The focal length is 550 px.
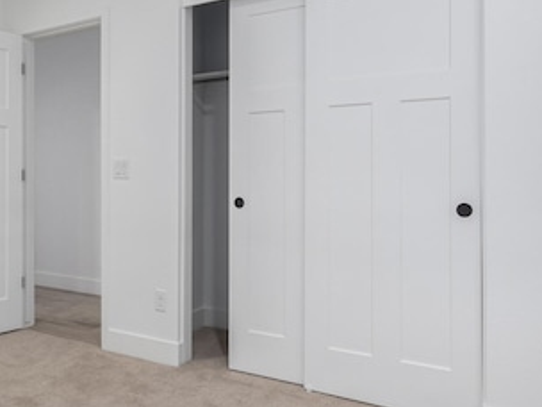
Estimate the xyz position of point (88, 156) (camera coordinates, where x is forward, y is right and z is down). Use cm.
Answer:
(507, -175, -45)

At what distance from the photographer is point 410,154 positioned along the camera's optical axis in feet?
8.60

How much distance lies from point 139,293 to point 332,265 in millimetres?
1203

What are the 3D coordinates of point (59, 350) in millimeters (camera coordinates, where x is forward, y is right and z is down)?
(3362, -1323, 917)

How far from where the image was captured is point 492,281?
8.00 ft

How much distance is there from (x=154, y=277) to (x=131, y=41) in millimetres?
1432

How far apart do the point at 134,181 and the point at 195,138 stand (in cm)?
83

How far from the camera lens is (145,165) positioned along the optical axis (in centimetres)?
325

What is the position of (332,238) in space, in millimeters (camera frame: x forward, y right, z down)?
(2814, 283, 163)

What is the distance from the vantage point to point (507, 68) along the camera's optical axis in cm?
235

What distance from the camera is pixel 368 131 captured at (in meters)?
2.69

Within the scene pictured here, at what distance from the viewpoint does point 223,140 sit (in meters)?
3.93

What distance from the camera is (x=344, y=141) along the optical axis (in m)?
2.75

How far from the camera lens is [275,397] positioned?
2801 mm

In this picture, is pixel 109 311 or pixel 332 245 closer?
pixel 332 245

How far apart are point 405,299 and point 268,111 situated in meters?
1.14

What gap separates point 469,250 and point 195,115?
84.2 inches

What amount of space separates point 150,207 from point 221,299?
1105 millimetres

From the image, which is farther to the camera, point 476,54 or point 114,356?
point 114,356

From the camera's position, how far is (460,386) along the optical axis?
8.51 feet

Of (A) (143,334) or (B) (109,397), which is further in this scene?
(A) (143,334)
